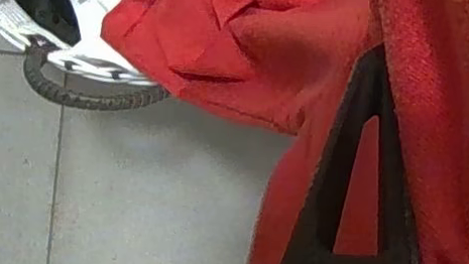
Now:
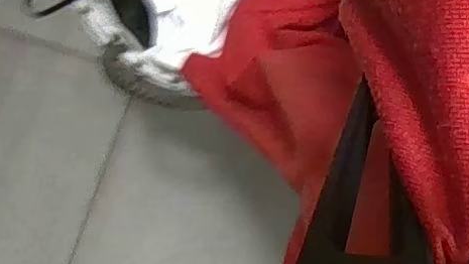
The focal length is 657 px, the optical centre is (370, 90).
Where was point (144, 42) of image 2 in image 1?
[67, 39]
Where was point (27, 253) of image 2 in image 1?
out of view
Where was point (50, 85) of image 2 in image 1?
out of view
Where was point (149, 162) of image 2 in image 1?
[104, 151]
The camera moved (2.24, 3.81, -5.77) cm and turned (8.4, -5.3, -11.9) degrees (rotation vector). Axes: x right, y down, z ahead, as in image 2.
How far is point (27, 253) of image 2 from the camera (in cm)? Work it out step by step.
Same point in image 1: out of view, so can't triangulate
Estimated depth ≈ 93.1 cm
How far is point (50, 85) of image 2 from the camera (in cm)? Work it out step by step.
Same point in image 1: out of view, so can't triangulate
Estimated depth ≈ 96.5 cm
